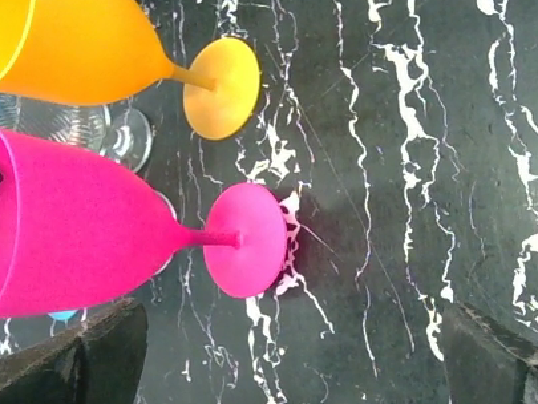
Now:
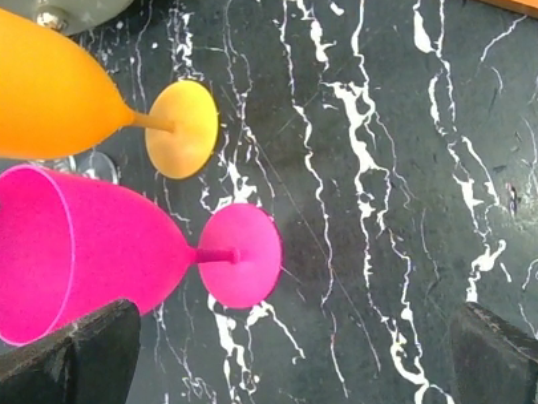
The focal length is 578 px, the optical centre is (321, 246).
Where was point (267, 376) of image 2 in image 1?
[293, 349]
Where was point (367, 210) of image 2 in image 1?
[412, 181]
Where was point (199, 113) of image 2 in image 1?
[241, 72]
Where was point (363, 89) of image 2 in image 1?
[416, 52]
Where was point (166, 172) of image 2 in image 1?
[202, 132]
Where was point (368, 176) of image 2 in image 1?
[416, 144]
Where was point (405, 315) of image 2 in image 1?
[445, 294]
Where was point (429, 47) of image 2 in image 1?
[492, 9]
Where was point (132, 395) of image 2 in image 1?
[152, 360]
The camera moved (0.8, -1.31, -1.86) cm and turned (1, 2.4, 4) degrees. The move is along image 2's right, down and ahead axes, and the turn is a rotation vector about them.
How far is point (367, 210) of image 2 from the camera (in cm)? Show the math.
In image 1: (412, 181)
Lens distortion: small
Without the rotation = (412, 181) rotated by (-1, -2.4, -4) degrees = (383, 186)
Shift in y = 186 - 210 = -24 px
Pixels from centre = 186 - 246 = -60 px
Depth = (focal length × move down - pixels from centre × move ahead) / shift = (578 × (-1.31) - (-60) × (-1.86)) / (-24) = (-757.18 - 111.6) / (-24) = -868.78 / (-24) = 36.2 cm
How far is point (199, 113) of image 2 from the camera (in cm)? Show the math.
In image 1: (241, 72)
Lens distortion: small
Without the rotation = (241, 72) rotated by (-1, -2.4, -4) degrees = (205, 89)
Shift in y = 89 - 113 = -24 px
Pixels from centre = 89 - 246 = -157 px
Depth = (focal length × move down - pixels from centre × move ahead) / shift = (578 × (-1.31) - (-157) × (-1.86)) / (-24) = (-757.18 - 292.02) / (-24) = -1049.2 / (-24) = 43.7 cm
